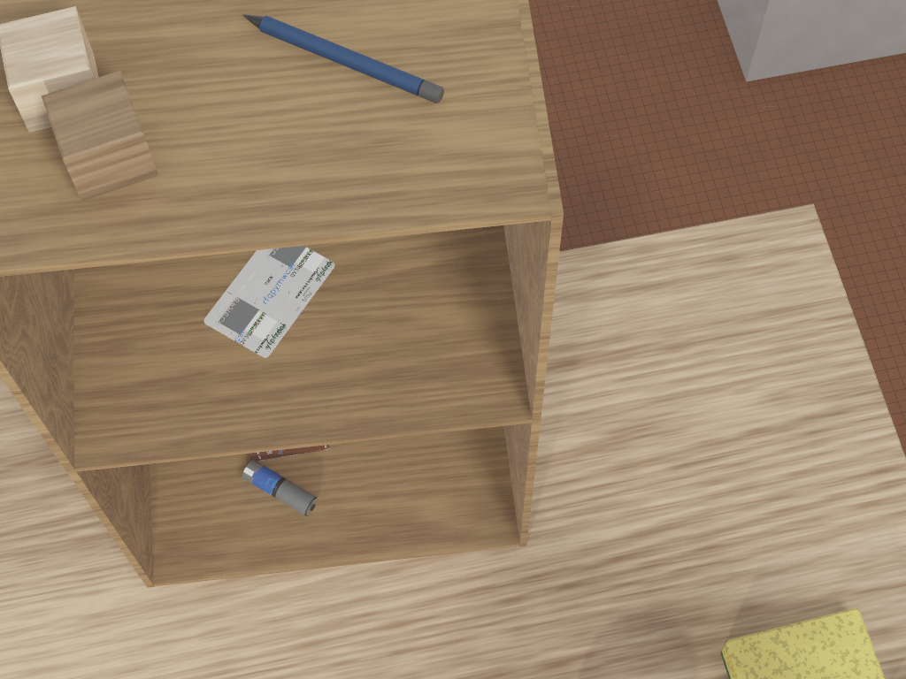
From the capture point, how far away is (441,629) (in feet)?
3.981

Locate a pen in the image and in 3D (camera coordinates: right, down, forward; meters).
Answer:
(348, 57), at (-0.055, -0.148, 0.783)

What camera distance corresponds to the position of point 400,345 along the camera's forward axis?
40.12 inches

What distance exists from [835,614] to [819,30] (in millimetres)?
1277

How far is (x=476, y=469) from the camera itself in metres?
1.267

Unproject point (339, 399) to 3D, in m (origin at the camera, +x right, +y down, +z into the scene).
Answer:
(-0.076, 0.040, 1.002)

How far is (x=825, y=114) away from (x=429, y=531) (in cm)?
131.0

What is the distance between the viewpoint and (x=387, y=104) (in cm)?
78.0

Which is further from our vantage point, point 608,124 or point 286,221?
point 608,124

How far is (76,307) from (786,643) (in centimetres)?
60.0

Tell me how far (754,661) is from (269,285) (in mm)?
482

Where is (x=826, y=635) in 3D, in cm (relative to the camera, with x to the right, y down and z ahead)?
(29.4, 23.3, 117.4)

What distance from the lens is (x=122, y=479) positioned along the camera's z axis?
3.750ft

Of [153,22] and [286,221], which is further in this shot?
[153,22]

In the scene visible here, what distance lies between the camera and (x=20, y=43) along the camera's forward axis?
2.458ft

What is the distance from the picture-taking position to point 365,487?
49.64 inches

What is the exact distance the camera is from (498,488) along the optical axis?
1.259 meters

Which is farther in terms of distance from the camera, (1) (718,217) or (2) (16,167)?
(1) (718,217)

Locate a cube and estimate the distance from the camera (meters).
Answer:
(44,60), 0.745 meters
